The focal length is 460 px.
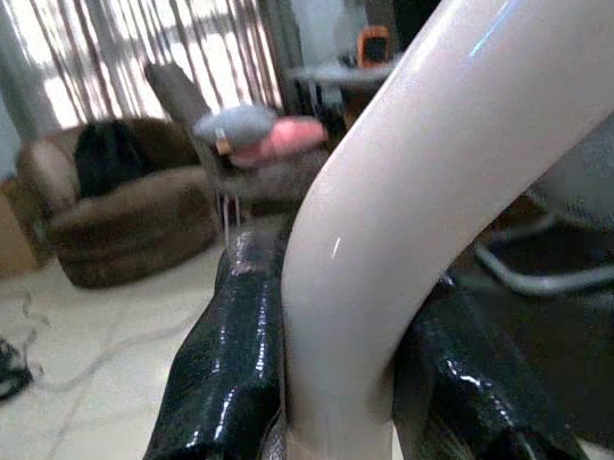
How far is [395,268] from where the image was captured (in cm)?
6.3

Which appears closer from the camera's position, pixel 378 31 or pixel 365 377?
pixel 365 377

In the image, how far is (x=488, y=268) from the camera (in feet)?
2.67

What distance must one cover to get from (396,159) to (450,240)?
13mm

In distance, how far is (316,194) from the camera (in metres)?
0.07

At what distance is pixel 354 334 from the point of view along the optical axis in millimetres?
67

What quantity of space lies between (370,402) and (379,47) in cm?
102.2

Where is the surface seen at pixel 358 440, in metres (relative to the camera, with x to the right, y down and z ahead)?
(0.009, 0.036, 0.079)

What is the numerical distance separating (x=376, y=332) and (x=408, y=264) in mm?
11

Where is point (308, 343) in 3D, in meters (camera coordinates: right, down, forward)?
(0.000, 0.017, 0.070)

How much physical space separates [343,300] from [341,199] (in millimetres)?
14

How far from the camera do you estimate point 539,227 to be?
88.6 centimetres

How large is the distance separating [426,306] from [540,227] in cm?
92.2

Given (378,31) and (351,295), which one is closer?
(351,295)

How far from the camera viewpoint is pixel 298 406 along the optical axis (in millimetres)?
76

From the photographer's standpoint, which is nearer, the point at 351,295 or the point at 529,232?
the point at 351,295

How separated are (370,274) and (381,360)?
0.01 metres

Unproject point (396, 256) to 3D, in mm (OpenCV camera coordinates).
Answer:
(12, 4, 63)

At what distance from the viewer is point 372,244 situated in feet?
0.21

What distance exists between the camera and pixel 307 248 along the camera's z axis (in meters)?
0.07

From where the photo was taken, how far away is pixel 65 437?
104.9cm
